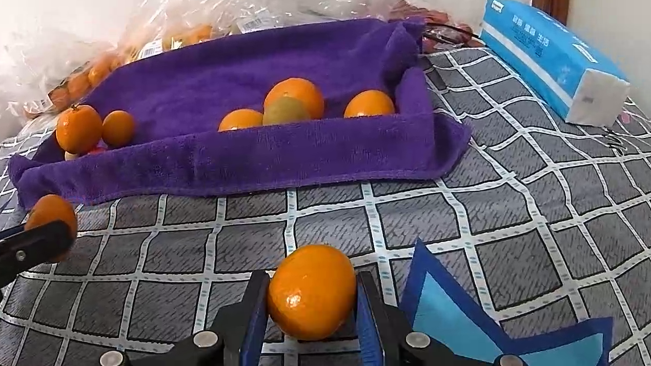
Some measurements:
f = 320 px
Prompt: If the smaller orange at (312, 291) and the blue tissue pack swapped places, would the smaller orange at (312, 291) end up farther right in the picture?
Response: yes

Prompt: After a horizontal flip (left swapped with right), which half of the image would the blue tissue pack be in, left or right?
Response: left

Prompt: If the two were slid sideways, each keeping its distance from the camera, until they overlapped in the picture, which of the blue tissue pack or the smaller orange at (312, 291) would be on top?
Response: the smaller orange

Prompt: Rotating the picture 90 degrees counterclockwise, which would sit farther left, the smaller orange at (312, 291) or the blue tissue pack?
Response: the blue tissue pack

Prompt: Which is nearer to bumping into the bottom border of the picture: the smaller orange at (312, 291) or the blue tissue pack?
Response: the smaller orange

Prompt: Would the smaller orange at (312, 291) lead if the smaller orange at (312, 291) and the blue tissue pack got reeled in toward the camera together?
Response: yes

